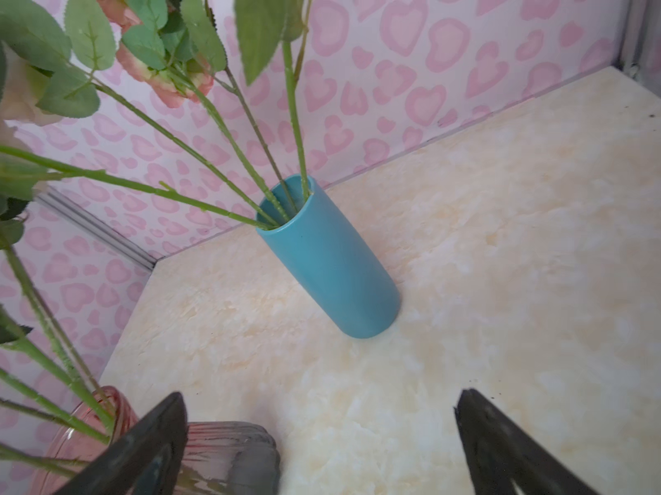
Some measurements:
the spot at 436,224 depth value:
43.3 centimeters
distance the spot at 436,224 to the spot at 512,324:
17.0 centimeters
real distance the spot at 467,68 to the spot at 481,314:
39.8 centimeters
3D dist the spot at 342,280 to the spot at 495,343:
18.1 centimeters
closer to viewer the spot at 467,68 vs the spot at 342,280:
the spot at 342,280
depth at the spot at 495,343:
31.0 centimeters
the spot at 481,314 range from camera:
33.3 centimeters
